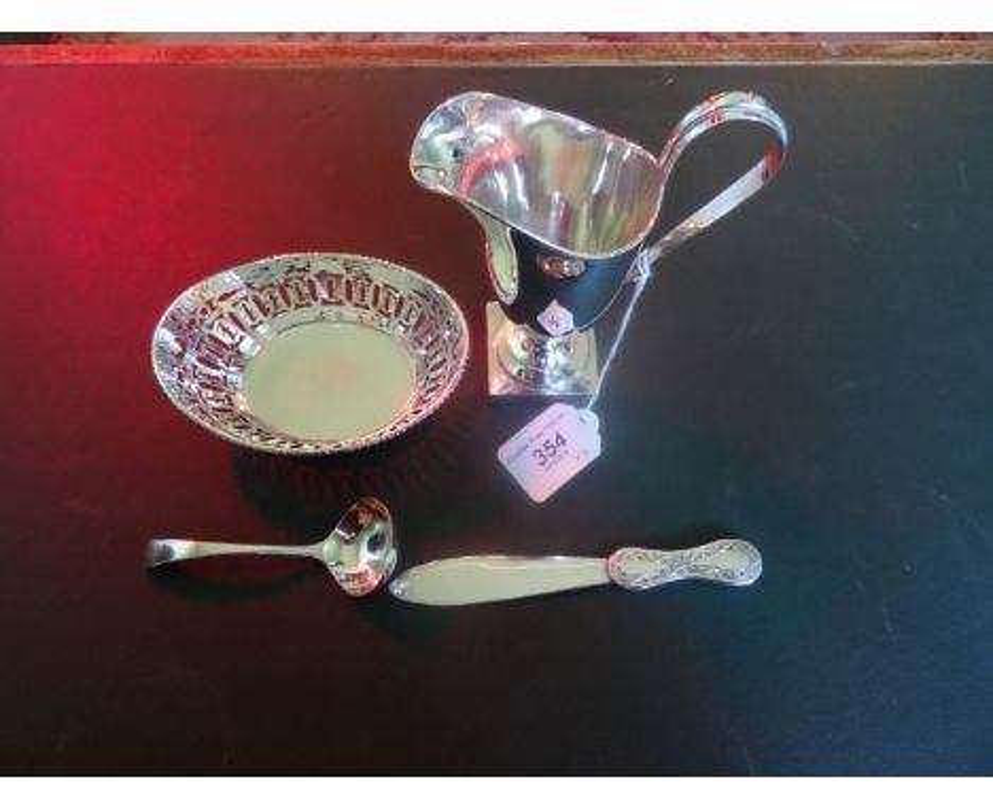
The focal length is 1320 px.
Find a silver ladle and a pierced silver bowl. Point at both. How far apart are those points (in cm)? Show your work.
Silver ladle: at (338, 550), depth ≈ 60.3 cm
Pierced silver bowl: at (310, 353), depth ≈ 66.0 cm
Difference in the image plane ≈ 9.5 cm
Depth difference = 66.0 - 60.3 = 5.7 cm
Straight-line distance = sqrt(difference in the image plane^2 + depth difference^2) = sqrt(9.5^2 + 5.7^2) = 11.1 cm
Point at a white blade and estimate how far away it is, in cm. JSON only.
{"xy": [495, 578], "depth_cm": 59.9}
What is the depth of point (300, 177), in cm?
75.2
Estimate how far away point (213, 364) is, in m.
0.642
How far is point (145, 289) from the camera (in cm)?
69.4
